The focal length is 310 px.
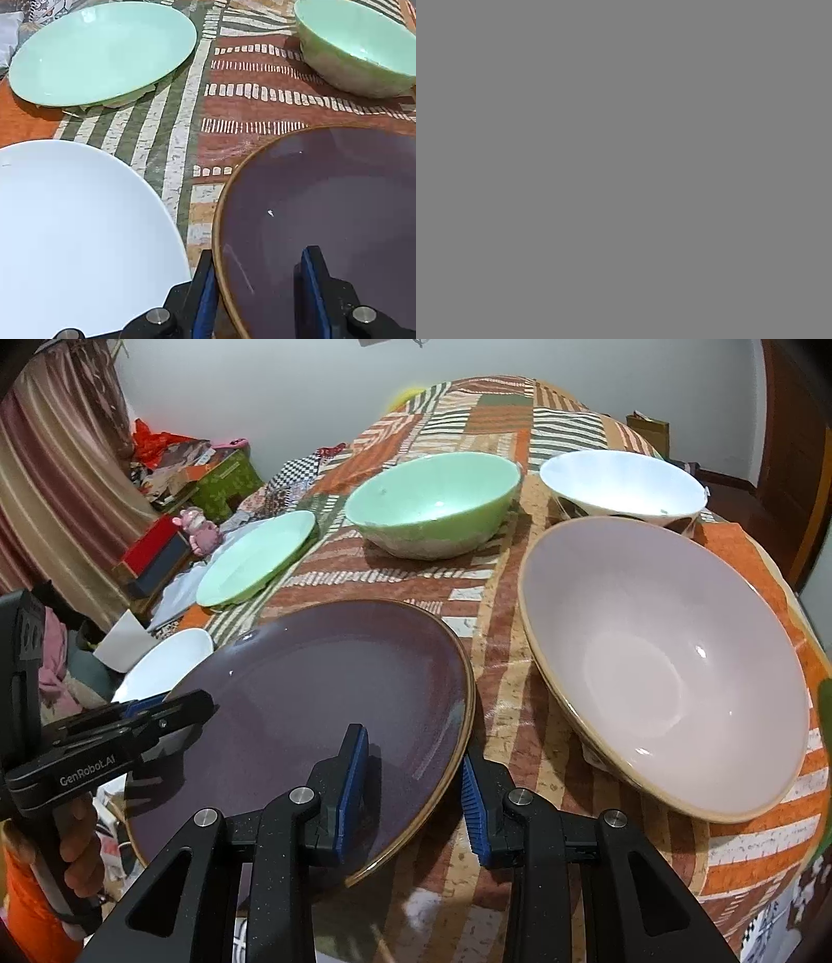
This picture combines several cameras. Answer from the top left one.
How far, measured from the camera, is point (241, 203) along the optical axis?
0.14m

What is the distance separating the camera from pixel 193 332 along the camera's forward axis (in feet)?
0.25

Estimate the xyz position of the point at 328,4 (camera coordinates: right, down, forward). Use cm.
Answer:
(11.8, -17.6, 27.2)

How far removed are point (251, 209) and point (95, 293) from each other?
0.09 metres

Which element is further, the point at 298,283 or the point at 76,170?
the point at 76,170

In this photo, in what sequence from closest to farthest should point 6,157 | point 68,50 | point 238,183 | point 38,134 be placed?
point 238,183 < point 6,157 < point 38,134 < point 68,50

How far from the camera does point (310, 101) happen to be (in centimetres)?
22.4

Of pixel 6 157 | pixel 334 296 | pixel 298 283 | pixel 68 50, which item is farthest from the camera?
pixel 68 50

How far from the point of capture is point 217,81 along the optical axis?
0.771 ft

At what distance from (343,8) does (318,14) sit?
0.04 metres

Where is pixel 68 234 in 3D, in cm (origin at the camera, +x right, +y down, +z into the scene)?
(-8.0, 3.6, 16.0)

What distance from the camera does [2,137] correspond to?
20.0 cm

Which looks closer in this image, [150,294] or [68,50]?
[150,294]

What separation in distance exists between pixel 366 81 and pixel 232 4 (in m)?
0.24

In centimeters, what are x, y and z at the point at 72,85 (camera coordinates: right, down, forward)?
(-11.6, -7.0, 23.7)

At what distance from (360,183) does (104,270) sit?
14.8 cm

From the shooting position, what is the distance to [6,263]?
0.14 meters

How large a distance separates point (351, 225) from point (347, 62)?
0.423ft

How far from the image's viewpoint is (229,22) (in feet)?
1.01

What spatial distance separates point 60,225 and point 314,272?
0.458 feet

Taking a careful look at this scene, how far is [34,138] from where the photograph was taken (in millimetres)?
201

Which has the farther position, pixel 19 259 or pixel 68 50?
pixel 68 50

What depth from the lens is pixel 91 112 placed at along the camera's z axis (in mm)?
219
